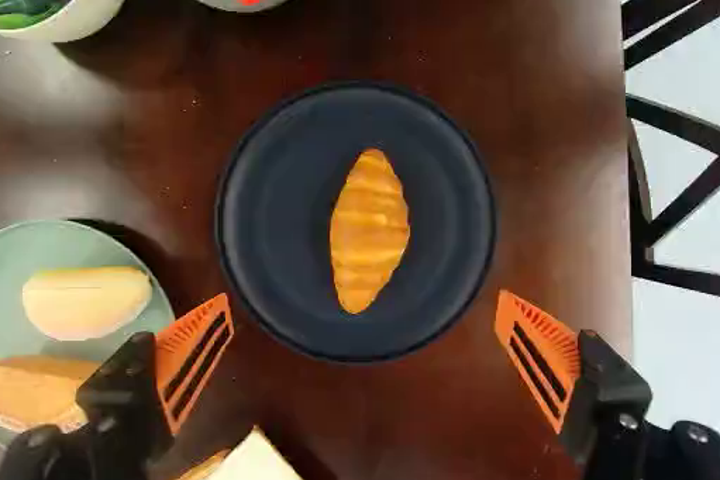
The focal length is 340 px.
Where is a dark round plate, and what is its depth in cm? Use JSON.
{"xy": [285, 176], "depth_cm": 31.7}
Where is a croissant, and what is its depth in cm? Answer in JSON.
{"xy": [369, 220], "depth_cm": 27.2}
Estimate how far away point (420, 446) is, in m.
0.331
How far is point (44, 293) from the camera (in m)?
0.280
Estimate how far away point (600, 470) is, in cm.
9.0
